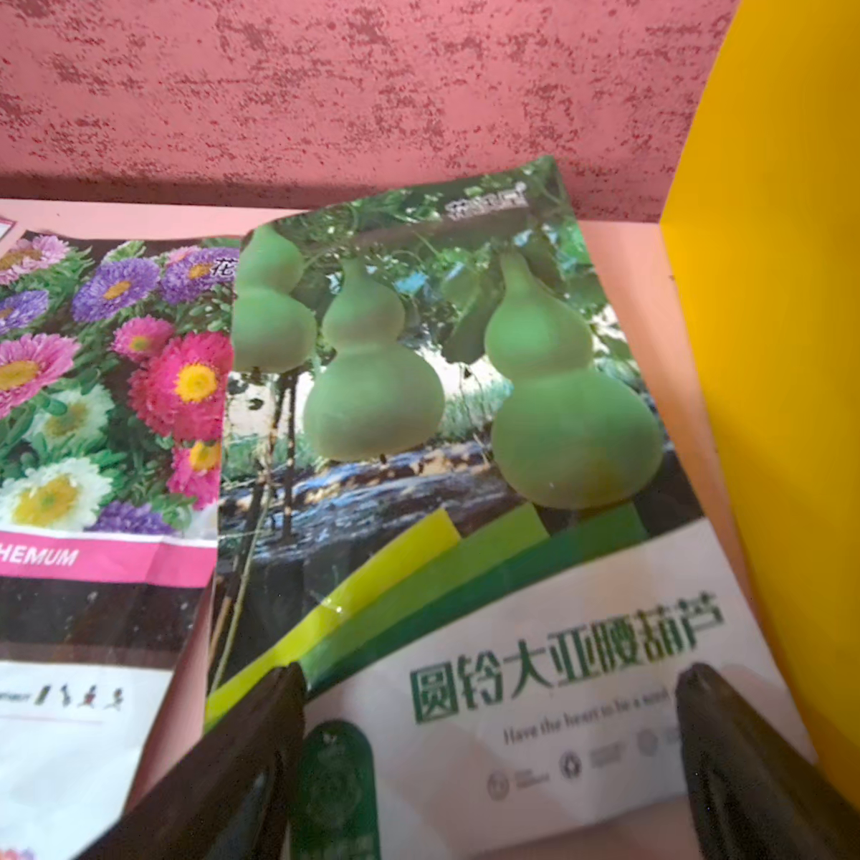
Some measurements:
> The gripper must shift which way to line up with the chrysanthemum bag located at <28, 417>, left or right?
left
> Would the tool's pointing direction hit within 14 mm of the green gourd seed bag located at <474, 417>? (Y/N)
N
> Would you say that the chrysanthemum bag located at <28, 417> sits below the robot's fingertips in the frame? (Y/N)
N
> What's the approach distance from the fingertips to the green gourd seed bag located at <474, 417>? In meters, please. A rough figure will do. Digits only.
0.05
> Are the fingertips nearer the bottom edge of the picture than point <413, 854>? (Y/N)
N
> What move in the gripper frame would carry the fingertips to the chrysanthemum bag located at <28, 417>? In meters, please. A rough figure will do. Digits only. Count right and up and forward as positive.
[-0.13, 0.03, 0.06]
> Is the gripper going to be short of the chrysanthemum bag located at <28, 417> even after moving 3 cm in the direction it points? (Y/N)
Y
